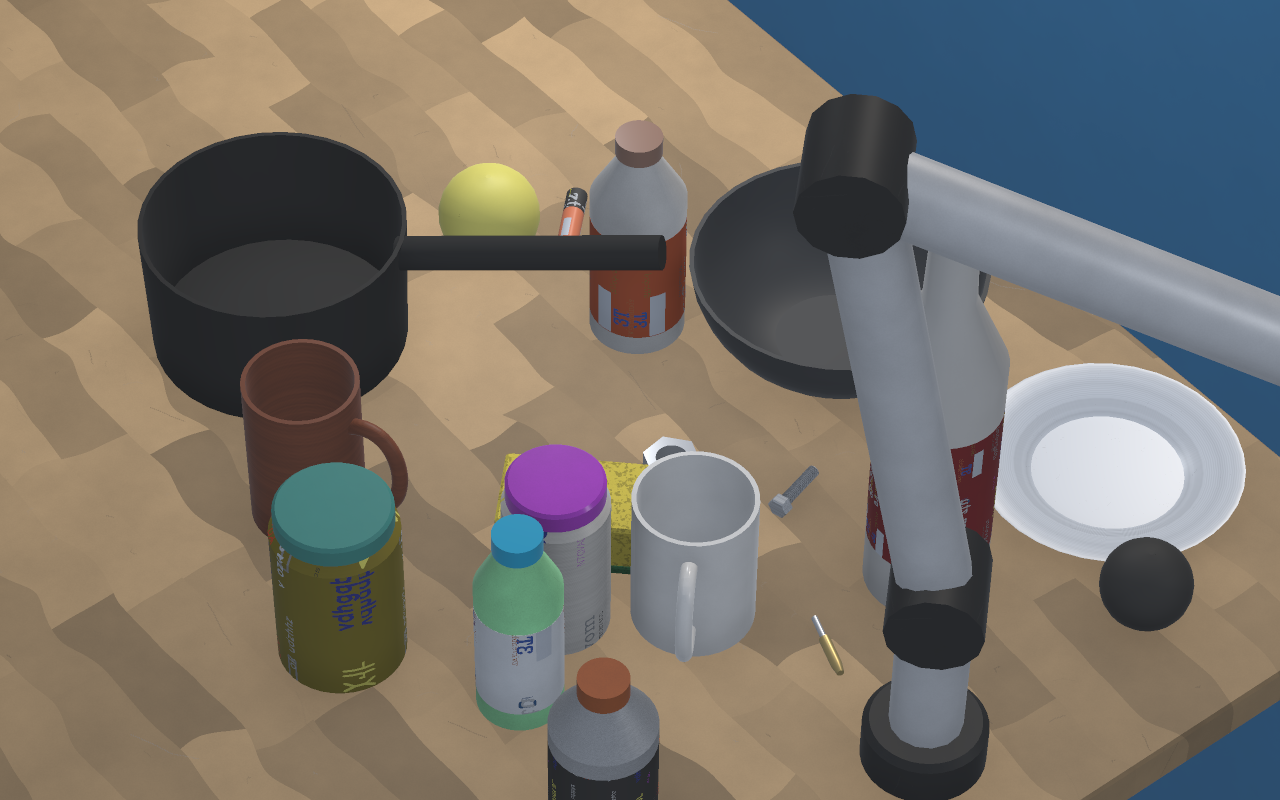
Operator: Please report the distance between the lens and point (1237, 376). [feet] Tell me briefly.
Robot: Estimated at 9.4 feet.
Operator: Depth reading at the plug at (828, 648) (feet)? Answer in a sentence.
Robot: Its depth is about 7.7 feet.
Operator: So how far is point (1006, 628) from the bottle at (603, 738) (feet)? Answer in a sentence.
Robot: It comes to 1.0 feet.
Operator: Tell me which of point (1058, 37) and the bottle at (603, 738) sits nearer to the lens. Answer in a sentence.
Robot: The bottle at (603, 738) sits closer.
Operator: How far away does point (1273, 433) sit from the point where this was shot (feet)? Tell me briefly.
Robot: Roughly 9.4 feet.
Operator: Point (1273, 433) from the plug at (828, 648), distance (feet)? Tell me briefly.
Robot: Estimated: 2.1 feet.
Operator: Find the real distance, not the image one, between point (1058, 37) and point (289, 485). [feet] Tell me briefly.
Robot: 2.8 feet or so.
